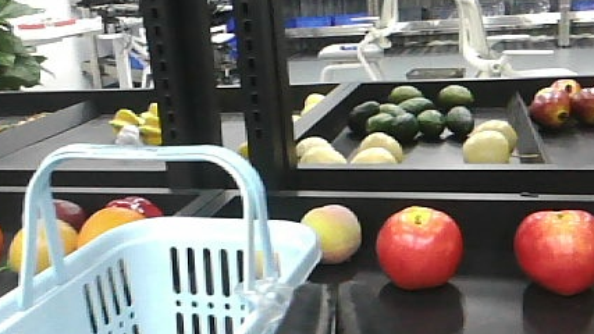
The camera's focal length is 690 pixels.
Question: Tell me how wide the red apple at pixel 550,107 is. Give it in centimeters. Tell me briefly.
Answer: 8 cm

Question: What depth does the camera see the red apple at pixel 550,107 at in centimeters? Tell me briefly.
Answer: Close to 138 cm.

